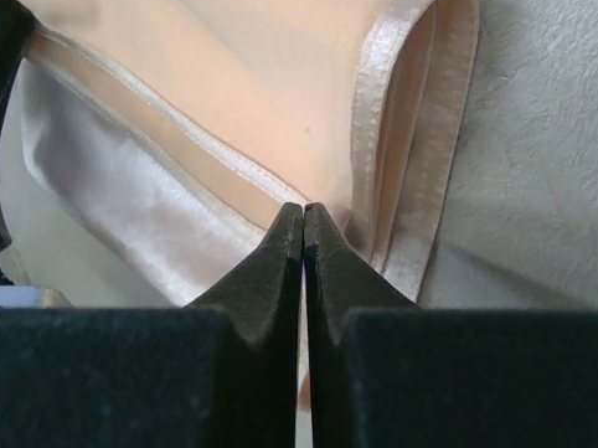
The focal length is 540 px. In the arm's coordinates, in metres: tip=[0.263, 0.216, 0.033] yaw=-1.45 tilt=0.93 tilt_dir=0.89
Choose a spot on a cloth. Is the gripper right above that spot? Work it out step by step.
Cloth: pixel (246, 75)
Going straight down, the gripper lands at: (351, 194)
Offset right in the image ≈ -0.031 m
Offset up in the image ≈ 0.035 m
Image right, in the arm's axes = (cos(yaw), sin(yaw)) = (cos(-1.45), sin(-1.45)) = (0.121, -0.993)
Image up, in the arm's axes = (-sin(yaw), cos(yaw)) = (0.993, 0.121)
Move = offset right · image right + offset up · image up = -0.031 · (0.121, -0.993) + 0.035 · (0.993, 0.121) = (0.031, 0.035) m
Target = tip + move = (0.263, 0.216) + (0.031, 0.035) = (0.294, 0.251) m
Length of the move = √(0.031² + 0.035²) = 0.047 m
Lined up (within 0.02 m)? 0.047 ≥ 0.02, so no
